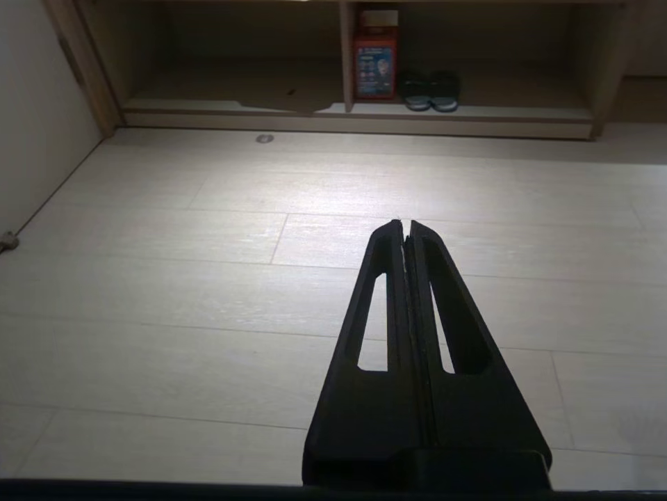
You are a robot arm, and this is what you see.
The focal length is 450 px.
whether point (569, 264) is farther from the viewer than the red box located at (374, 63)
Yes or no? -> No.
